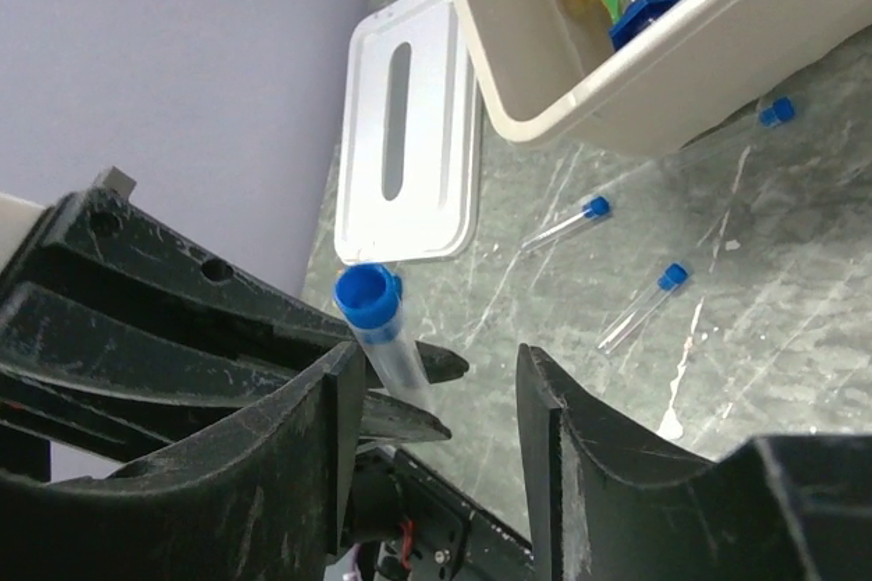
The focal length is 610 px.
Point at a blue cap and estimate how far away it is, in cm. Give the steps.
Position in the image: (368, 287)
Edges: (335, 296), (400, 296)
Apparent size = 400 - 335 = 65 px
Physical size ≈ 1.4 cm
Depth = focal length × physical size / apparent size = 610 × 1.4 / 65 = 13.1 cm
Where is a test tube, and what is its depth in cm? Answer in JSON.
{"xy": [635, 315], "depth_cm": 42.2}
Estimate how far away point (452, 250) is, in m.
0.558
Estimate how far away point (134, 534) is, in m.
0.048
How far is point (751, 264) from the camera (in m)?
0.371
